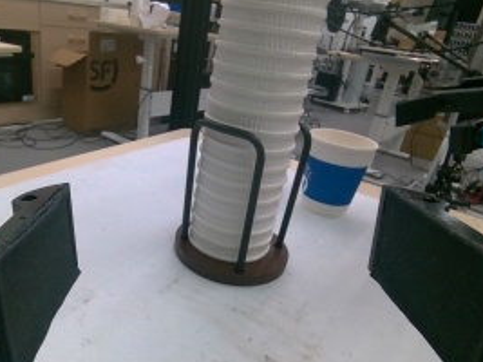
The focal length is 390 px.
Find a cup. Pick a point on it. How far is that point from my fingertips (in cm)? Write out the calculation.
Where the fingertips would meet: pixel (221, 228), depth: about 11.4 cm
Cup: pixel (340, 156), depth: about 43.8 cm
Forward = object depth - fingertip depth = 43.8 - 11.4 = 32.4 cm
Right of the fingertips: about 16.1 cm
Down from the fingertips: about -5.8 cm
Total distance = sqrt(forward^2 + right^2 + down^2) = sqrt(32.4^2 + 16.1^2 + (-5.8)^2) = 36.6 cm
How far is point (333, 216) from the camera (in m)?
0.476
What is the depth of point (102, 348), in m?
0.255
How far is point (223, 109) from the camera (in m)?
0.300
